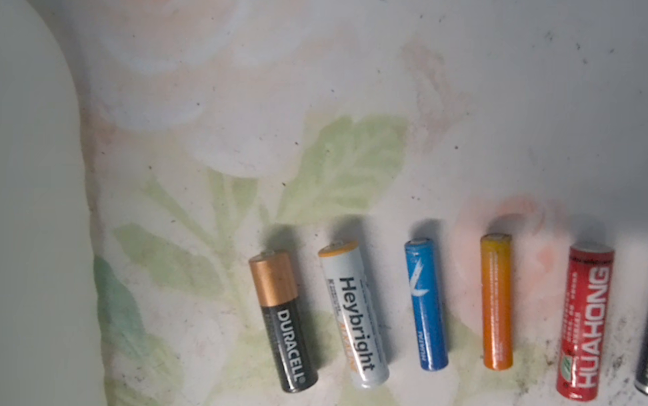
Operator: Any idea how far the spot at (27, 287) is from the spot at (461, 360)? Use cm.
Robot: approximately 14.6 cm
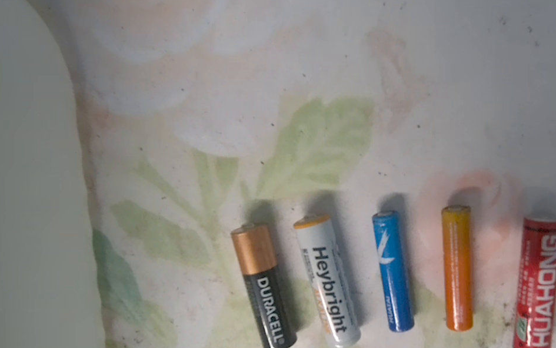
Operator: Any idea how far the spot at (120, 204) is from the spot at (527, 232)? Use cm.
Robot: approximately 16.4 cm
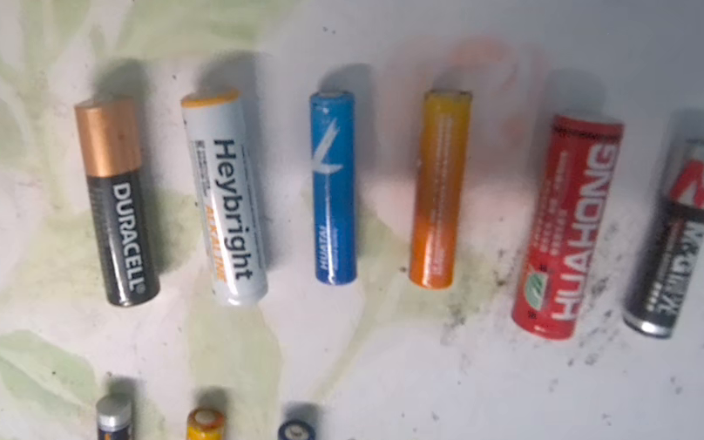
Operator: Any idea how far the spot at (182, 402) is from the spot at (531, 79)? Use cm.
Robot: approximately 12.0 cm
